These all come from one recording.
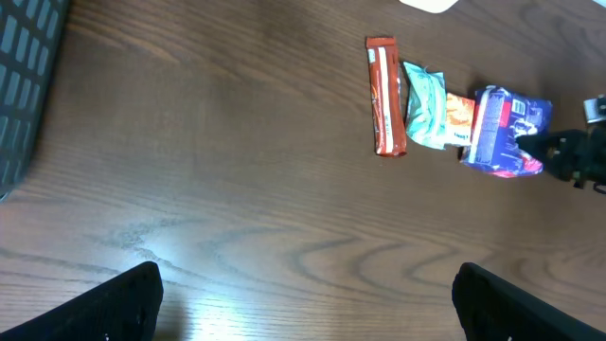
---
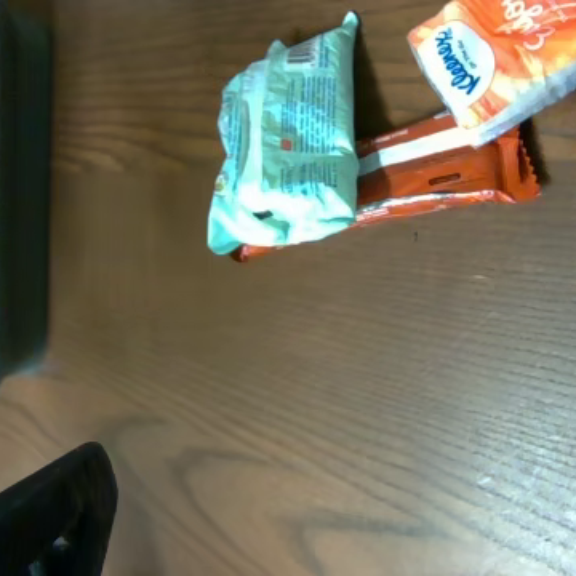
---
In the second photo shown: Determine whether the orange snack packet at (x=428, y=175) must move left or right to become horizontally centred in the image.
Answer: Left
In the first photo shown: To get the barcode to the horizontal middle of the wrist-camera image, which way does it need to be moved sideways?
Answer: Left
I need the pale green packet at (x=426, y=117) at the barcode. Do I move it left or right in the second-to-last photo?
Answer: Right
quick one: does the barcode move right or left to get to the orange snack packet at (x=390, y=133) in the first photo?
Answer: Left
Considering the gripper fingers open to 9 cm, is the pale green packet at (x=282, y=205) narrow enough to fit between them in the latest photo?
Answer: Yes
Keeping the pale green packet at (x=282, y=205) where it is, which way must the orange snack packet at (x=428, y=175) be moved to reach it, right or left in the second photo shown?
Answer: Left
